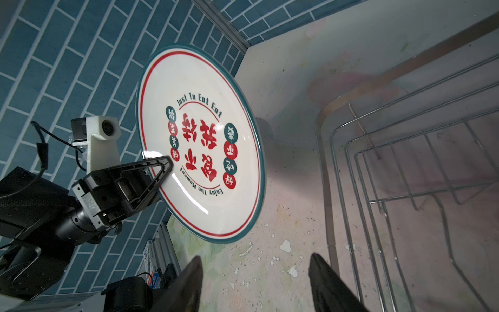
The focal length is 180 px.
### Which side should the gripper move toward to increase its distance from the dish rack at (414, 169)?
left

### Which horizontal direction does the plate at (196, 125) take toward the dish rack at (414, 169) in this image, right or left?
right

